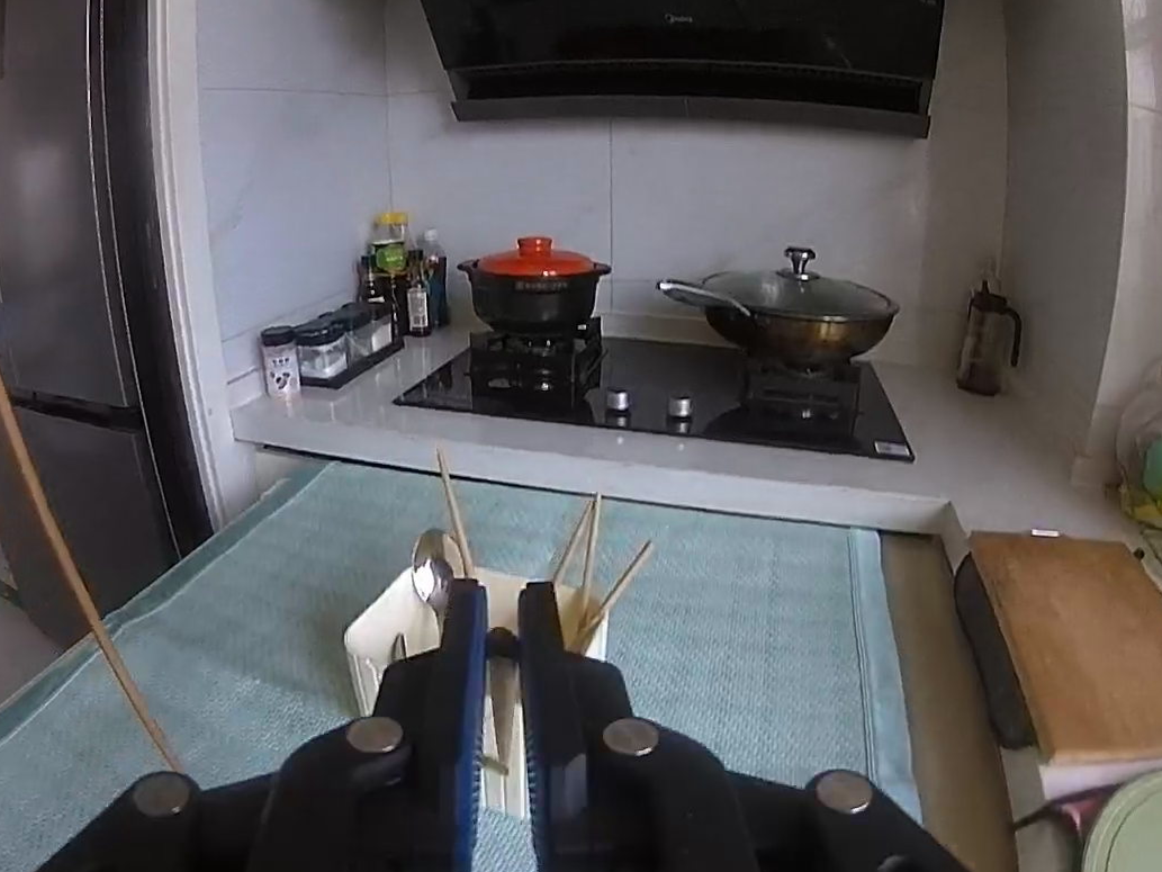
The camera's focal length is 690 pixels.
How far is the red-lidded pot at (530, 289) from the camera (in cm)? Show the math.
Real size ≈ 20.1 cm
Edges: (470, 282), (596, 288)
Size in pixels = √((596 − 470)² + (288 − 282)²) = 126 px
Distance from the camera = focal length × real size ÷ size in pixels = 690 × 20.1 ÷ 126 = 110.1 cm
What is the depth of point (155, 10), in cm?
75.7
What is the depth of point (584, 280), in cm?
106.5
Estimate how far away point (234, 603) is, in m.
0.67
